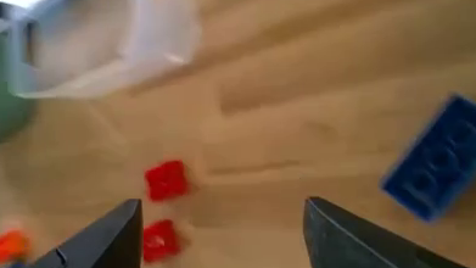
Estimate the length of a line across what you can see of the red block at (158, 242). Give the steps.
True span ≈ 3.0 cm
Edges: (153, 225), (163, 257)
Span in pixels = √((163 − 153)² + (257 − 225)²) = 34 px
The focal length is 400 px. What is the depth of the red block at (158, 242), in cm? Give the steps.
Distance = focal length × true span ÷ span in pixels = 400 × 3.0 ÷ 34 = 35.3 cm
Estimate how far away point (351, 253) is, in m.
0.080
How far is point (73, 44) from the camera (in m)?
0.471
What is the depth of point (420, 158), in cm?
21.4
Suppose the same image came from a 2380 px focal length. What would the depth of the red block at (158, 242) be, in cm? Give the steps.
Distance = focal length × true span ÷ span in pixels = 2380 × 3.0 ÷ 34 = 210.0 cm
